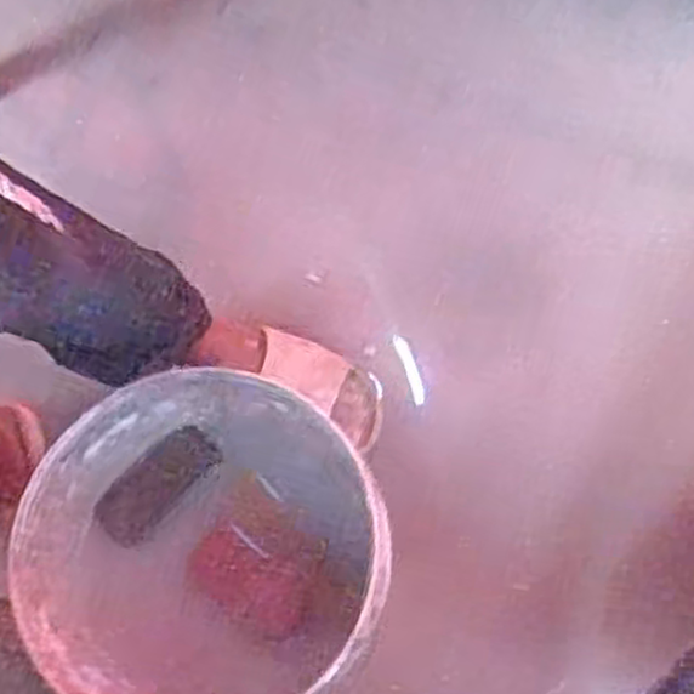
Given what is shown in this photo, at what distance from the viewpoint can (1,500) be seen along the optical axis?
1080 millimetres

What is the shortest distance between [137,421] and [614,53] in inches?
37.94

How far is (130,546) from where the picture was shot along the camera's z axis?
2.961ft

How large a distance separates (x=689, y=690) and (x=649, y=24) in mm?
989

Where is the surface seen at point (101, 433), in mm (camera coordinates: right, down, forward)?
(-214, 76, 854)

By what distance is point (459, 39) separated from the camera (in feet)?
4.793

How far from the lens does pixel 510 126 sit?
1.543 metres

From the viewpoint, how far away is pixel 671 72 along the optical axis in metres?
1.415

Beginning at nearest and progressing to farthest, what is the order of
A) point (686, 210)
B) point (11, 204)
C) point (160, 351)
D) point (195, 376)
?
point (11, 204) < point (195, 376) < point (160, 351) < point (686, 210)

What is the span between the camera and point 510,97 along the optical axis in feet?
4.945

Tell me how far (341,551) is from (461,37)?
889 millimetres

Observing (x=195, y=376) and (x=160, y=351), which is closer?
(x=195, y=376)

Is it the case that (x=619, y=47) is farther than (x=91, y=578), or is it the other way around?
(x=619, y=47)

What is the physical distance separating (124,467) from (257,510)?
0.425ft

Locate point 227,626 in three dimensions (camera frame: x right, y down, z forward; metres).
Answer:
(-0.106, 0.250, 0.860)

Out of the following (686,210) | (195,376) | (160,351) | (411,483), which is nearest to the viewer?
(195,376)

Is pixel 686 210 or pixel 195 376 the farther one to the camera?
pixel 686 210

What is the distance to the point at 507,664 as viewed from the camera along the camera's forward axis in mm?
1067

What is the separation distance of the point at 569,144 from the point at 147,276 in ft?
2.900

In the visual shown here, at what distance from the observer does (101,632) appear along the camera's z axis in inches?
33.37

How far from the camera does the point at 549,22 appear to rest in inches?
56.06

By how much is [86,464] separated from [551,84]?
38.85 inches

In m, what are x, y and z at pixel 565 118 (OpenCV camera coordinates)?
(0.351, -0.366, 1.517)
